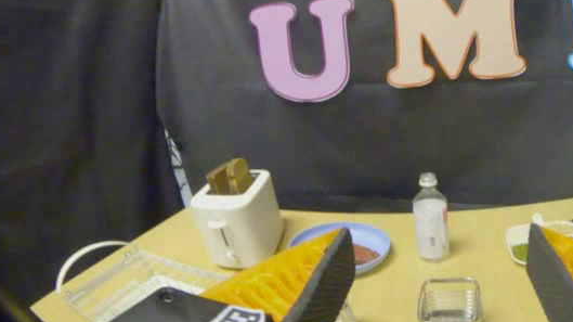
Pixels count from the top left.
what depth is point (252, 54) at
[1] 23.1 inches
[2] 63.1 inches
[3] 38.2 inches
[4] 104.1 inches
3
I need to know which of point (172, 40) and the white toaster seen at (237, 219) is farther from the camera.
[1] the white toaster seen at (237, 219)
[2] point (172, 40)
2
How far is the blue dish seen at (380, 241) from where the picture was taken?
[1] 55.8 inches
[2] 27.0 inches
2
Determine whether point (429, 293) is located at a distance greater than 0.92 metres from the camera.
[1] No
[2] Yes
1
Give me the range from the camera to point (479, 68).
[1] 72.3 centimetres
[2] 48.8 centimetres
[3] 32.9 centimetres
1
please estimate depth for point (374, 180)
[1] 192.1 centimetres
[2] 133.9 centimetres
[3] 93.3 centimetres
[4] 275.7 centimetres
3
